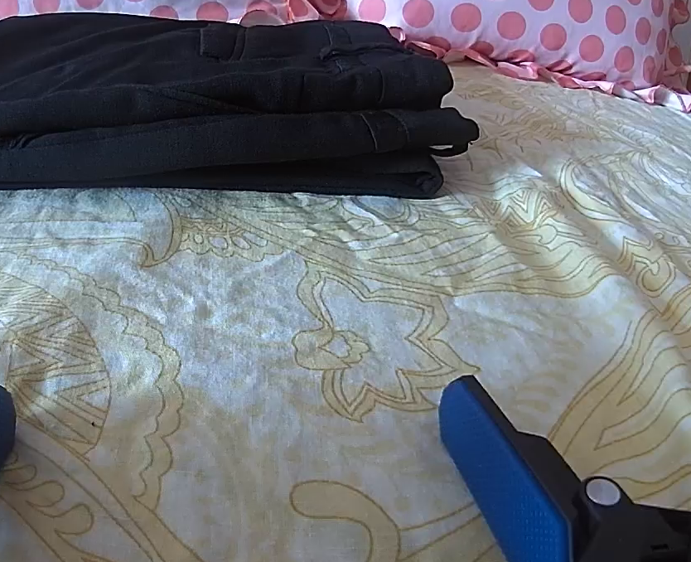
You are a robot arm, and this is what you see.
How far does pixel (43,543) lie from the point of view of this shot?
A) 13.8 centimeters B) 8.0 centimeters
B
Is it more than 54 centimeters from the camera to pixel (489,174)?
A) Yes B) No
B
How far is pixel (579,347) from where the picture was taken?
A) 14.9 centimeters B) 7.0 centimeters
A
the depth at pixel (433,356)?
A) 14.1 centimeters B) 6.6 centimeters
A
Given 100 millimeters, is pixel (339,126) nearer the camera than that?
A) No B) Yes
A
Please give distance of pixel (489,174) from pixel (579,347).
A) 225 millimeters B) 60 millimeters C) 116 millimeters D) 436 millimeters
C
